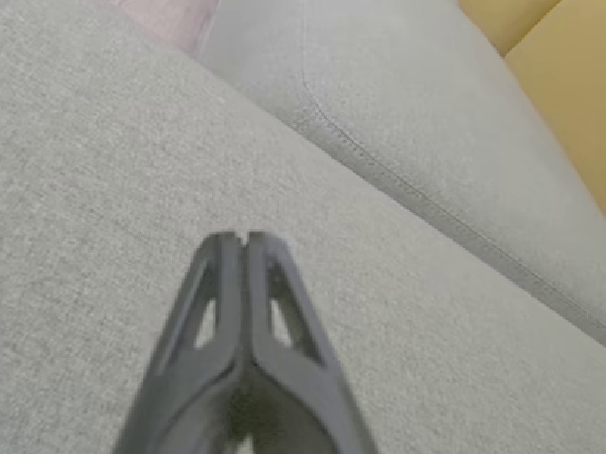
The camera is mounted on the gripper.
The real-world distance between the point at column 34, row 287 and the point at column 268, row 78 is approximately 50.8 centimetres.
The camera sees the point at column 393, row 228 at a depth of 41.2 centimetres.
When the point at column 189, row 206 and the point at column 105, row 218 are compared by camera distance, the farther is the point at column 189, row 206.
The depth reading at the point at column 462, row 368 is 33.2 centimetres.
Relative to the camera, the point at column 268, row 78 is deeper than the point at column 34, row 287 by 48.1 centimetres.
